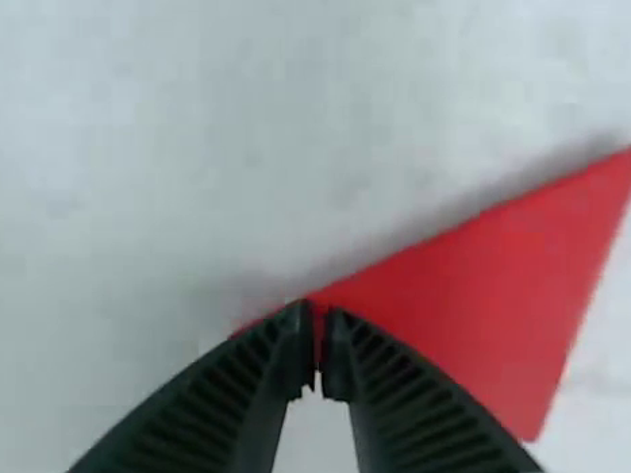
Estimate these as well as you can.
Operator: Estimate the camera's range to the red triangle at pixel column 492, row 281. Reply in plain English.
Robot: Roughly 13.6 cm from the viewpoint.
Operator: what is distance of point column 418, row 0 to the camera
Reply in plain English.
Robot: Its depth is about 13.8 cm.
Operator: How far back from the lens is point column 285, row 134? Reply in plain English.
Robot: That's 14.3 cm.
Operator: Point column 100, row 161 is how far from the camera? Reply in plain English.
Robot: That's 14.7 cm.
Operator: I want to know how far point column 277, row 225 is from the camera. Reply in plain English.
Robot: The depth is 14.5 cm.
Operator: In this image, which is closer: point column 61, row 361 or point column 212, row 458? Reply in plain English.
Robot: Closer: point column 212, row 458
